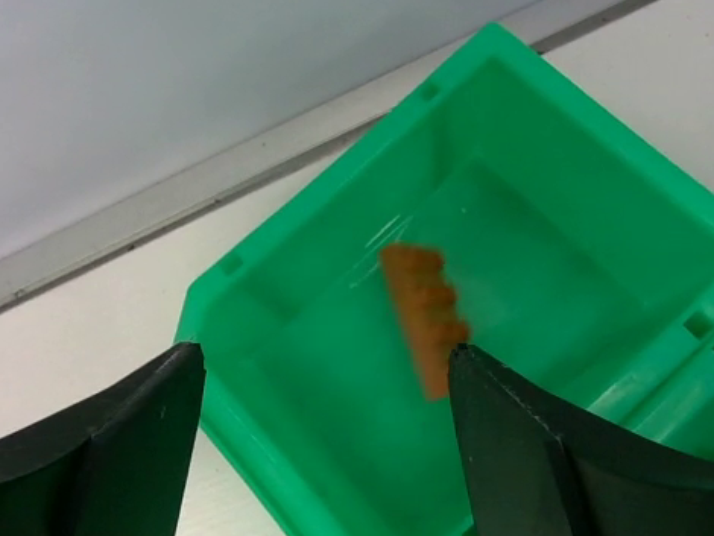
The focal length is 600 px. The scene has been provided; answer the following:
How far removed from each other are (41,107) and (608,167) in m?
0.207

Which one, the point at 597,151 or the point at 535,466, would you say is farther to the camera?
the point at 597,151

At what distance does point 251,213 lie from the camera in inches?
11.34

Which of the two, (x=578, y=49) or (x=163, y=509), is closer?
(x=163, y=509)

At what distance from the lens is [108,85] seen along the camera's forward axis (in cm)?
22.9

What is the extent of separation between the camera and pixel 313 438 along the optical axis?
0.825 feet

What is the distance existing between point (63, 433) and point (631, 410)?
0.150 metres

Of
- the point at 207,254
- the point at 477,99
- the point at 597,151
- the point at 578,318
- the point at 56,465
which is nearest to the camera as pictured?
the point at 56,465

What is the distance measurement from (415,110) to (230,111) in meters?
0.111

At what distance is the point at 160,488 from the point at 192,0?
17.0 cm

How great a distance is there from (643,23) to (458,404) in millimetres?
240

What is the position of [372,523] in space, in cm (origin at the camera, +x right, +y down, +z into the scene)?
(0.6, 10.1, 23.6)

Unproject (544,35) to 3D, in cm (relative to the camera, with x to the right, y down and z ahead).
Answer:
(9.4, -11.7, 30.5)

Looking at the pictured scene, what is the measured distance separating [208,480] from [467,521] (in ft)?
0.426

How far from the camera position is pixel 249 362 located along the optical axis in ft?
0.844

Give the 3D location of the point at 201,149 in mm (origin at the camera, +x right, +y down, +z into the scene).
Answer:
(-78, -60, 298)

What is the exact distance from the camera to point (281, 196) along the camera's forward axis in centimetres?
28.9

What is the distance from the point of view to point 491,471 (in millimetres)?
111

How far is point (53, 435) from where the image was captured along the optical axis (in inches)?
3.39

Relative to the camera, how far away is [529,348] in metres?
0.255

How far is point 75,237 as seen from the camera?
0.991 ft

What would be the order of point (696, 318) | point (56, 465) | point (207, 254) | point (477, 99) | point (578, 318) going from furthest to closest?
point (207, 254) > point (578, 318) > point (477, 99) > point (696, 318) > point (56, 465)
